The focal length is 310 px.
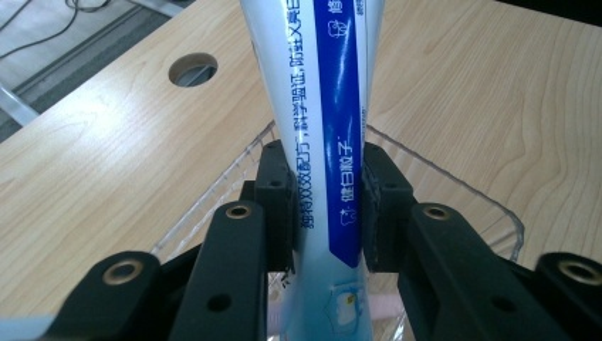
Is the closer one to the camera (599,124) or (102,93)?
(599,124)

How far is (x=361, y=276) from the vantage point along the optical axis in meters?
0.093

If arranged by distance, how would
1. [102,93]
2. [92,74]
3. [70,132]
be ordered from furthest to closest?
[92,74] → [102,93] → [70,132]

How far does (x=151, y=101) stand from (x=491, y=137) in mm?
293

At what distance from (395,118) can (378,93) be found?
0.031 meters

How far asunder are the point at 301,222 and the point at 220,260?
34mm

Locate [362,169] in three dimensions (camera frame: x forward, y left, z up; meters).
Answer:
(0.093, -0.019, 0.000)

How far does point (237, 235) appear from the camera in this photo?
6.8 cm

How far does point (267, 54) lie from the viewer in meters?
0.084

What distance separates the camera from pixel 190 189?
0.762 ft

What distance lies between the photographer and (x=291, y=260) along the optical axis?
3.52 inches

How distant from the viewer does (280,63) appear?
8.3 centimetres

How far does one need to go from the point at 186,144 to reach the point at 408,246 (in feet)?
0.717

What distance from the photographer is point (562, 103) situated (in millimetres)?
252

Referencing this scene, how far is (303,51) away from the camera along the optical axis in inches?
3.16

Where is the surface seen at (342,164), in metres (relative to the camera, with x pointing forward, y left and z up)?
(0.087, -0.012, 0.002)

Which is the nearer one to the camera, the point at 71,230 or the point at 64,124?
the point at 71,230

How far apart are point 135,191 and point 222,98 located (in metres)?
0.107

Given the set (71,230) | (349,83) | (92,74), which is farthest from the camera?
(92,74)

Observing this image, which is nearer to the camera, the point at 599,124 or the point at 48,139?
the point at 599,124

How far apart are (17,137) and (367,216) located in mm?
327

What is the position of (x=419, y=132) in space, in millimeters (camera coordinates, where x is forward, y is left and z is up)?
(245, -96, 30)

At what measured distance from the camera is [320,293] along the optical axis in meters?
0.090
